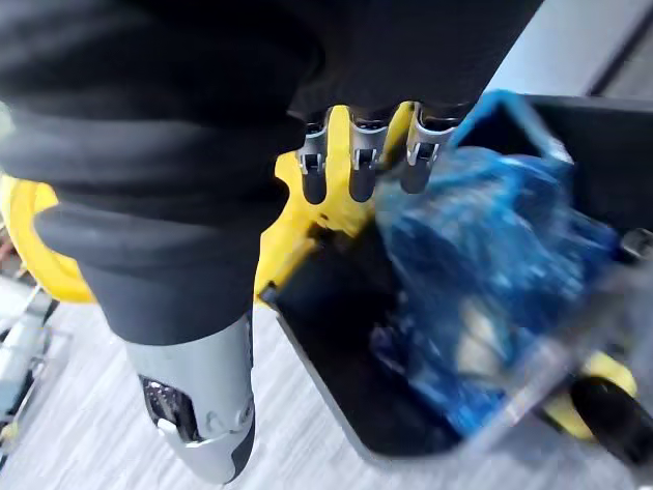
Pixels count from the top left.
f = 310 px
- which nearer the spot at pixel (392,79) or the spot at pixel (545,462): The spot at pixel (392,79).
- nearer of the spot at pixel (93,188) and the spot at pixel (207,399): The spot at pixel (93,188).
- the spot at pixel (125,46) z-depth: 3.7 cm.
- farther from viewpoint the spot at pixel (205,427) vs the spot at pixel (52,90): The spot at pixel (205,427).
